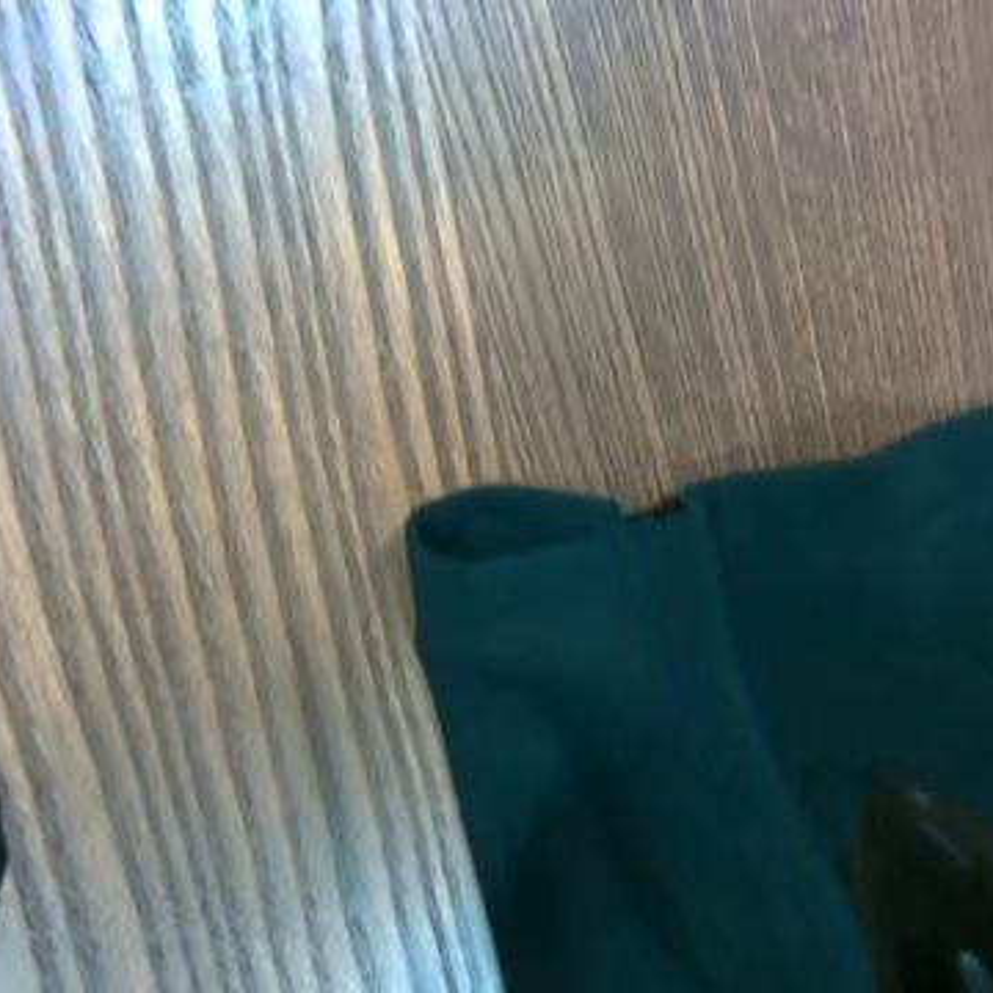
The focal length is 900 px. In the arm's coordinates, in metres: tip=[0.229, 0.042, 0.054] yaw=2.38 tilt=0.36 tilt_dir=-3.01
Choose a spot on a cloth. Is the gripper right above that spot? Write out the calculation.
Cloth: at (873, 663)
Where the gripper would land: (339, 621)
Gap right in the image ≈ 0.112 m
Gap up in the image ≈ -0.016 m
Image right, in the arm's axes = (cos(yaw), sin(yaw)) = (cos(2.38), sin(2.38)) = (-0.724, 0.690)
Image up, in the arm's axes = (-sin(yaw), cos(yaw)) = (-0.690, -0.724)
Move = gap right × image right + gap up × image up = 0.112 × (-0.724, 0.690) + (-0.016) × (-0.690, -0.724) = (-0.070, 0.089) m
Target = tip + move = (0.229, 0.042) + (-0.070, 0.089) = (0.159, 0.131) m
Length of the move = √((-0.070)² + 0.089²) = 0.113 m
Lined up (within 0.02 m)? 0.113 ≥ 0.02, so no
